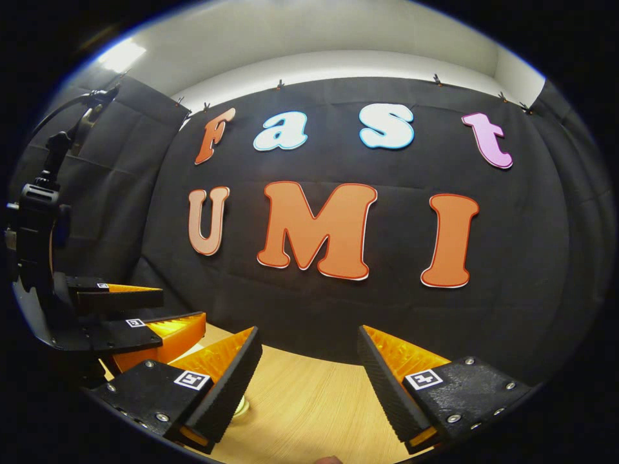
How far off is point <209, 219> from whoever took this picture, in millimetres? -> 778 mm.
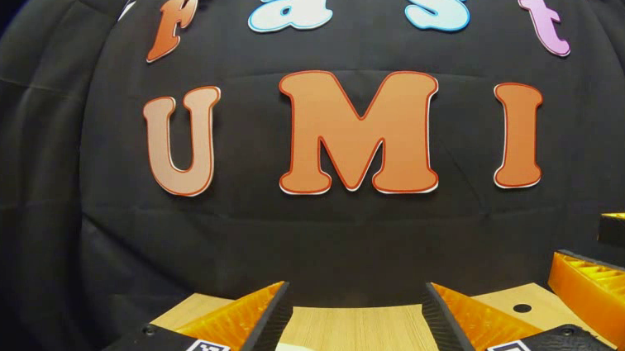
How far off is the wooden table seen at <376, 329> from whoever took this picture, in millimetres? -> 575 mm.
